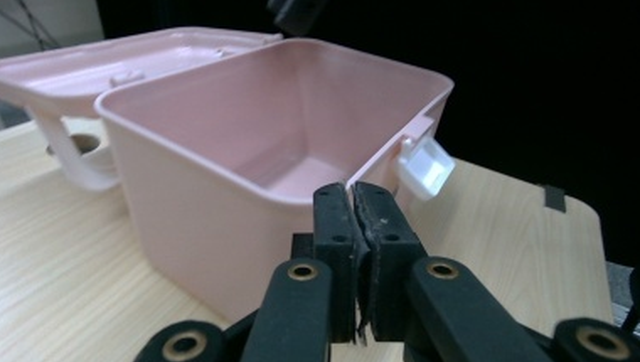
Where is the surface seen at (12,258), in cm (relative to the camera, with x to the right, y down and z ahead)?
(-22.4, 5.7, 26.2)

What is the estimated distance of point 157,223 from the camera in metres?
0.221

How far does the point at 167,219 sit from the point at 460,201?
0.941 feet

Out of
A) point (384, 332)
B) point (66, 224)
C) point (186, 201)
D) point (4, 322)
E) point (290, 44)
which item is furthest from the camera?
point (290, 44)

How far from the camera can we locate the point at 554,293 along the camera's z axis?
29.0cm

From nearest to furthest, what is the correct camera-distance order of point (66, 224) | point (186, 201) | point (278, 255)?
1. point (278, 255)
2. point (186, 201)
3. point (66, 224)

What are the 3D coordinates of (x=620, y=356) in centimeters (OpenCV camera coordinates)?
(4.1, 2.4, 5.0)

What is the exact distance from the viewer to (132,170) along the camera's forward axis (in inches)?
8.09

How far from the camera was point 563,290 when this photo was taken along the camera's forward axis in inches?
11.57

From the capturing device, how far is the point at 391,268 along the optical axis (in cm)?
7.4

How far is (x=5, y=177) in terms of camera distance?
1.097ft

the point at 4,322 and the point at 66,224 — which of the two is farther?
the point at 66,224

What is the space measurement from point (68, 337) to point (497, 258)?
0.324 meters

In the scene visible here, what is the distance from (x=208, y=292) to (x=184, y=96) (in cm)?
13.5

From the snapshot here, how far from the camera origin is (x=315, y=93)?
37.1 cm

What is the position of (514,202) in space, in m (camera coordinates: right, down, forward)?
(0.205, 0.023, 0.384)

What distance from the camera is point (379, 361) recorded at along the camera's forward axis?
0.227 metres

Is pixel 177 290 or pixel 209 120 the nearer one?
pixel 177 290

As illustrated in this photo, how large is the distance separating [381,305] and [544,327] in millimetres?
253

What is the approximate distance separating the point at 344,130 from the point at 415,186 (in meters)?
0.175

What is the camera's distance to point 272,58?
32.8cm

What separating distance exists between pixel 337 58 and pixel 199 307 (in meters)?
0.242

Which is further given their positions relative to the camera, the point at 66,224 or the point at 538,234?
the point at 538,234
